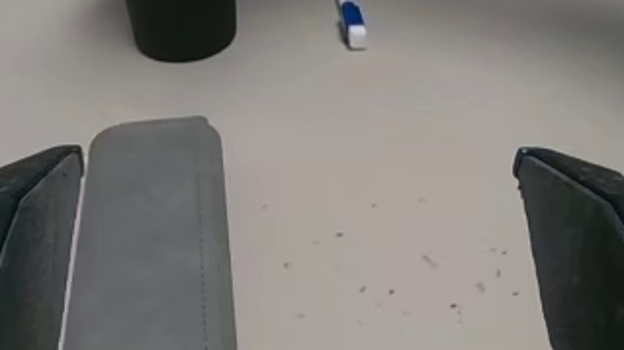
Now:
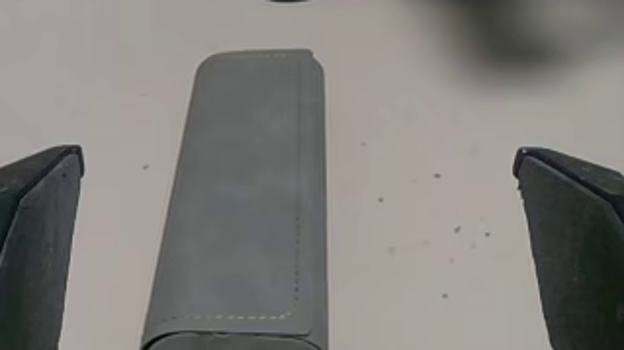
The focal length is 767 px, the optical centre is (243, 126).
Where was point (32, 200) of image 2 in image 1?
on the gripper
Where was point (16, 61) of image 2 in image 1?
out of view
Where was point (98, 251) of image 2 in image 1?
out of view
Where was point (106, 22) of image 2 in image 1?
out of view
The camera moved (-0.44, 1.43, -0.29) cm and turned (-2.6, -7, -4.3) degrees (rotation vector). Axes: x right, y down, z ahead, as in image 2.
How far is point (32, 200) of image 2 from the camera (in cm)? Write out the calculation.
Match in image 1: it moves with the camera, so can't triangulate
Depth: about 10.4 cm
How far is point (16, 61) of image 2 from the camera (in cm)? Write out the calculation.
Match in image 1: out of view, so can't triangulate
Depth: about 40.3 cm
